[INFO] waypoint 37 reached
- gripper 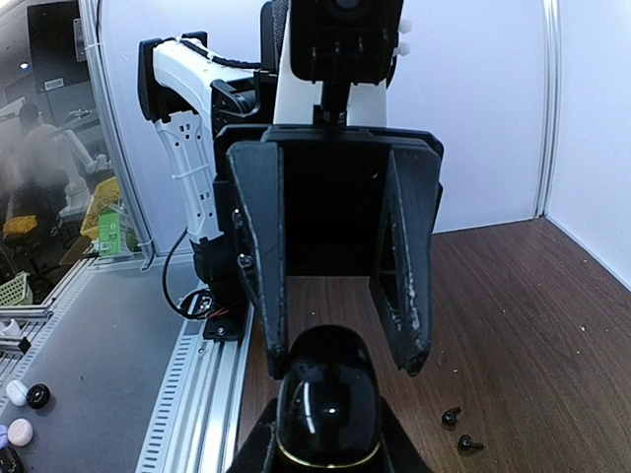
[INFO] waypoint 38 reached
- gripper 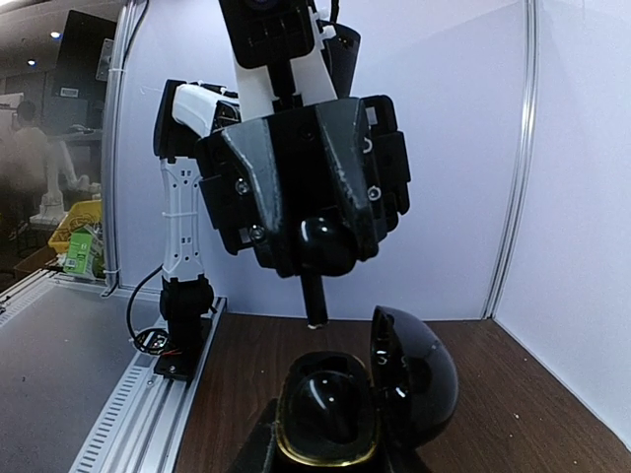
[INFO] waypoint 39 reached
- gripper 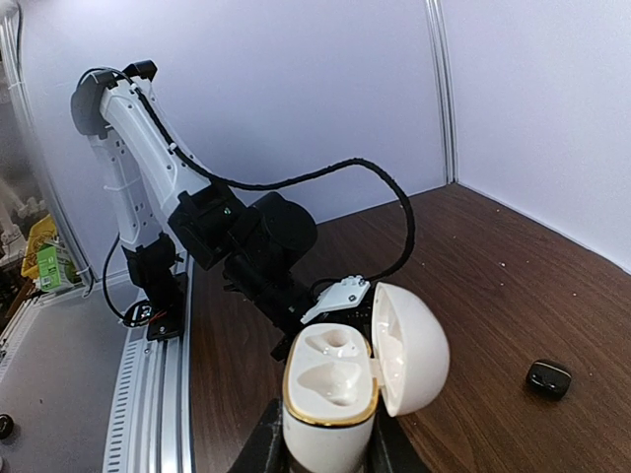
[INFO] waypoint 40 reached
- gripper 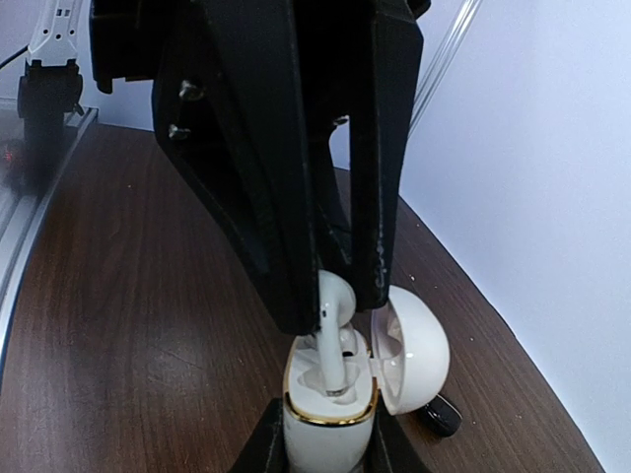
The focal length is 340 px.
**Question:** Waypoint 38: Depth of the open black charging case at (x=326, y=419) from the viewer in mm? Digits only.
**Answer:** 68

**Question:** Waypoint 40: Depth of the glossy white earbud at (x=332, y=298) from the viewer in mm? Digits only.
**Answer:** 79

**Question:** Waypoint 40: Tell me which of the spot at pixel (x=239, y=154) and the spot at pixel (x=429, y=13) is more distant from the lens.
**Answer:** spot at pixel (x=429, y=13)

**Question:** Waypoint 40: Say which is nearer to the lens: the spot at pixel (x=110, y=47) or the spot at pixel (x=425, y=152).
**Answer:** spot at pixel (x=110, y=47)

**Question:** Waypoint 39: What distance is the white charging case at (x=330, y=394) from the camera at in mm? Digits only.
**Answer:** 71

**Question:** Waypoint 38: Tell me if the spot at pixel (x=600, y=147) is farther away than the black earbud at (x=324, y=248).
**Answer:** Yes.

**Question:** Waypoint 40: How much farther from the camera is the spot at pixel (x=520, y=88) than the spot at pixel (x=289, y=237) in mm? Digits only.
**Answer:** 500

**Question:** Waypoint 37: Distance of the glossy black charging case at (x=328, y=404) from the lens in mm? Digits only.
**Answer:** 65

